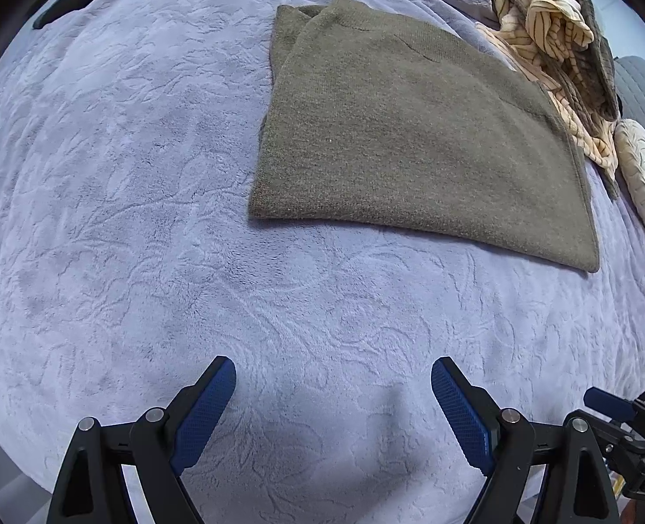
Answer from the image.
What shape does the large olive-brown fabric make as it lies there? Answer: It makes a roughly four-sided shape, like a slanted rectangle with soft corners.
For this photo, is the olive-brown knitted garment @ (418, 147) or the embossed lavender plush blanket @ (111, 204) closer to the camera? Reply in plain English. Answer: The embossed lavender plush blanket, by the look of it.
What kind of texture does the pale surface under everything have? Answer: It is soft and plush, with raised, curving floral-looking lines embossed into it.
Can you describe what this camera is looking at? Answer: The camera looks down at a pale lavender plush blanket with a folded olive-brown knit fabric lying on it. More fabric, including a bunched cream and dark piece, is piled at the upper right. Black gripper parts with dark blue pads reach in from the bottom of the view.
